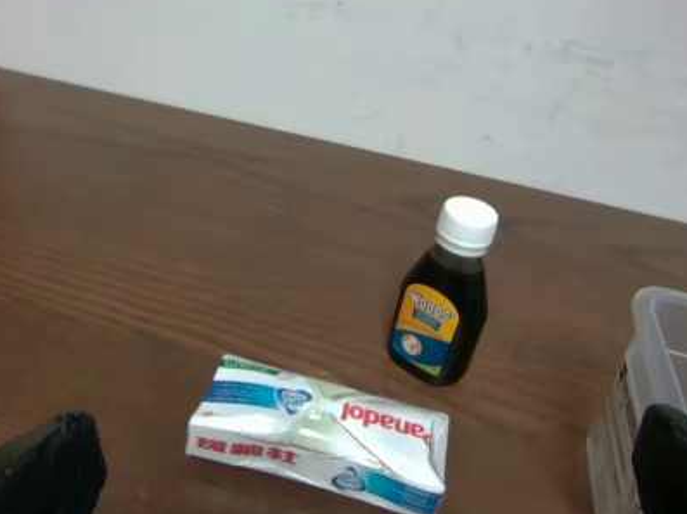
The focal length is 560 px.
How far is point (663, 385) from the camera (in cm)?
22.3
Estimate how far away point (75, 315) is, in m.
0.34
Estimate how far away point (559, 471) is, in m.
0.30
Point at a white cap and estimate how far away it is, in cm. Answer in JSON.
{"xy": [468, 227], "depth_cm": 28.9}
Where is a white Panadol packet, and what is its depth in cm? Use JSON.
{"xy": [322, 435], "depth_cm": 25.9}
